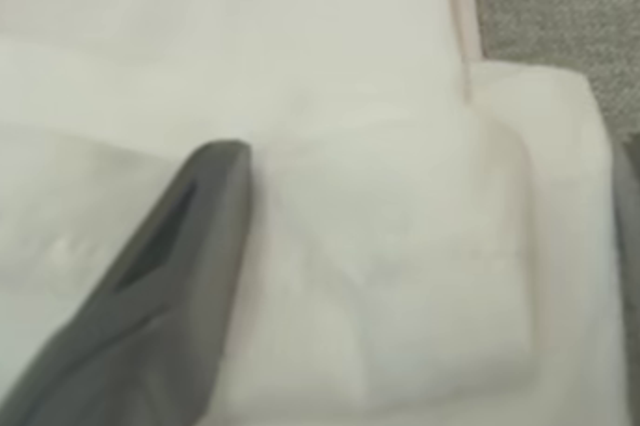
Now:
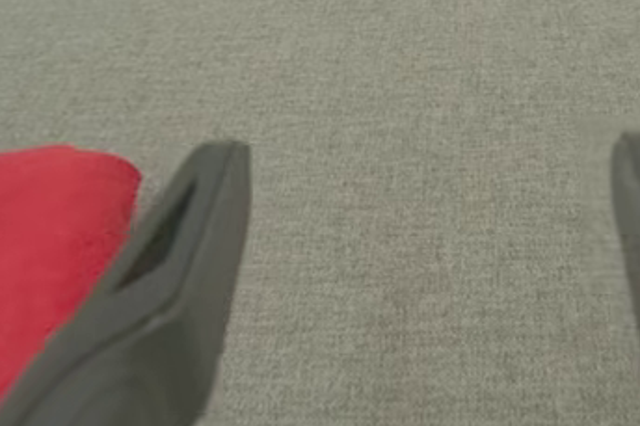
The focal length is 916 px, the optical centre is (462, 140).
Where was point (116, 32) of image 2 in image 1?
out of view
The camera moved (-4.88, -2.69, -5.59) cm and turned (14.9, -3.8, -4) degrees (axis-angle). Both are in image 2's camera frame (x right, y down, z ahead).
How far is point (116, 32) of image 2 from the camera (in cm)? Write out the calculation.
Match in image 1: out of view, so can't triangulate
Depth by eye ≈ 32.8 cm
